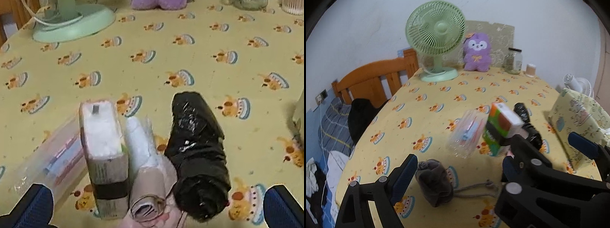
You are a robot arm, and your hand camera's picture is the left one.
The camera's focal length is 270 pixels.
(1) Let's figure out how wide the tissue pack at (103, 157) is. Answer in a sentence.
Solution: I'd estimate 23 mm.
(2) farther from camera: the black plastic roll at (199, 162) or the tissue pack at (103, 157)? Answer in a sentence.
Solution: My answer is the black plastic roll.
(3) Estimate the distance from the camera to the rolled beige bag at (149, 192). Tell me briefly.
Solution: About 163 mm from the camera.
